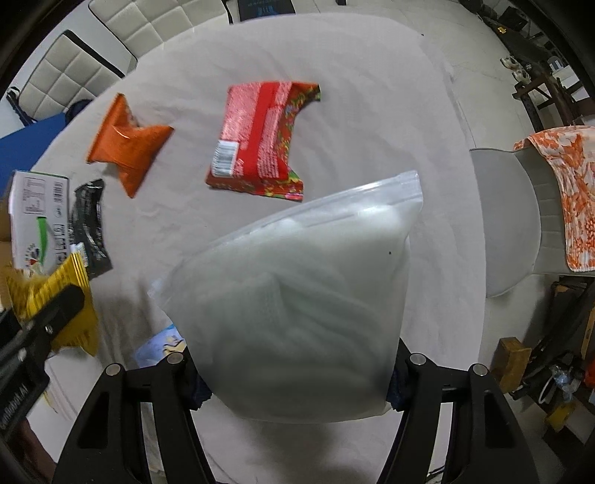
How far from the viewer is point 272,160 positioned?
138mm

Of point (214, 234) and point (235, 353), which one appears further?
point (214, 234)

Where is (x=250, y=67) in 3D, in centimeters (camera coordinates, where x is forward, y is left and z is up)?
(13.8, 3.6, 14.9)

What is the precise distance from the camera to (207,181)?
147mm

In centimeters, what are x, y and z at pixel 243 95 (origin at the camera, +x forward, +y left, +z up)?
(14.0, 3.9, 11.8)

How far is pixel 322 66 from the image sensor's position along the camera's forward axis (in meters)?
0.134

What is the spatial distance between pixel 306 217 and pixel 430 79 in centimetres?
18.5

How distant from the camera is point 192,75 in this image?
5.62 inches

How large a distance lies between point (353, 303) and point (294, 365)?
1.17 inches

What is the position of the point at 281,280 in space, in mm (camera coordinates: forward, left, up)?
(69, 4, -9)

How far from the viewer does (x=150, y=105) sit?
149mm

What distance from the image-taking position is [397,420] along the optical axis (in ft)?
0.470

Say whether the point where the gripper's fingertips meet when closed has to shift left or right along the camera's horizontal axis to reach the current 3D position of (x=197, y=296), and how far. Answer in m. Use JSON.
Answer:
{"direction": "left", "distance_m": 0.036}

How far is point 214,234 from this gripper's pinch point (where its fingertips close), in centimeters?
7.7

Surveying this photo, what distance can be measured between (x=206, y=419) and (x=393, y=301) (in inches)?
7.95

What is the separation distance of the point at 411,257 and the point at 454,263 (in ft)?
0.122

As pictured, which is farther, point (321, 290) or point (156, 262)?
point (156, 262)

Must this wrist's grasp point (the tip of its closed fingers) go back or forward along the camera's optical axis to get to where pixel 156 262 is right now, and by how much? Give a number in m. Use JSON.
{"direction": "forward", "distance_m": 0.027}

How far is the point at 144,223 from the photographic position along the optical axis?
6.13 inches

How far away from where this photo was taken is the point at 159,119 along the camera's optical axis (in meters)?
0.149

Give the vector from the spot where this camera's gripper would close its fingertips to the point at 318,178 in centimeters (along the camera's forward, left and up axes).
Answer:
(1.1, -1.4, 8.3)

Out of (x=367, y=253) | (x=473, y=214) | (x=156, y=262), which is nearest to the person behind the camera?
(x=367, y=253)

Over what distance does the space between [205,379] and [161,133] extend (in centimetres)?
18.5

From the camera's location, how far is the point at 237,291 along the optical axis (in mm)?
71

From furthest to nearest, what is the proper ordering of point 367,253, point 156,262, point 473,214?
1. point 156,262
2. point 473,214
3. point 367,253

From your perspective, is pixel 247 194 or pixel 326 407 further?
pixel 247 194
